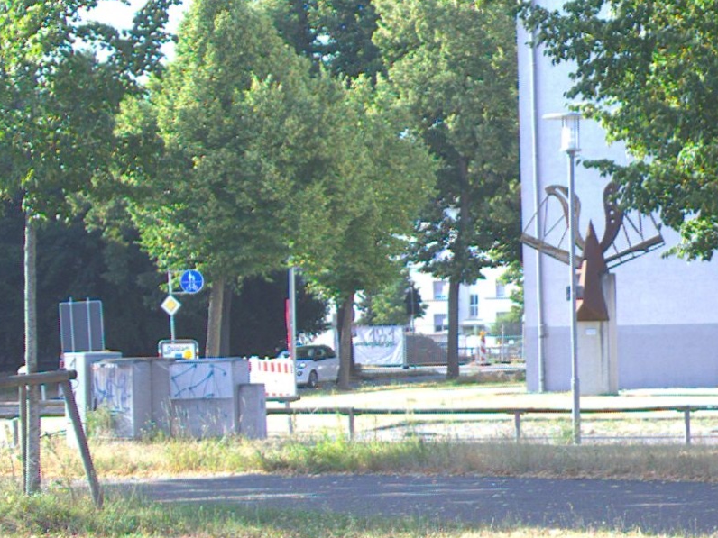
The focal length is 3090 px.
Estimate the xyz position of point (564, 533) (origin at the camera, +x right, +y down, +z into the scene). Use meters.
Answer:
(1.56, 2.00, 23.50)

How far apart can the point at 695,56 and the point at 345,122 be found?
174 feet

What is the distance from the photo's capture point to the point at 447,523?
994 inches

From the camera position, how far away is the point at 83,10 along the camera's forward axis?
23108mm

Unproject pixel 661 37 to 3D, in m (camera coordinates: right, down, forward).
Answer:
(2.75, -2.10, 28.15)

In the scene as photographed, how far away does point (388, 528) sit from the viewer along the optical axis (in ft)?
78.9

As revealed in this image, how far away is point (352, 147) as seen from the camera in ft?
262

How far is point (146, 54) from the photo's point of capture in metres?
23.5

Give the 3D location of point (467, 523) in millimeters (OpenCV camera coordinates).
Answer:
(884, 2062, 25178)

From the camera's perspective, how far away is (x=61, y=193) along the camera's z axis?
2304 cm

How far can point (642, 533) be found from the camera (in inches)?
902

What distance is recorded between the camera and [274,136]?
79722mm

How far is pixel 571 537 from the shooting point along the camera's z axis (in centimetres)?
2222
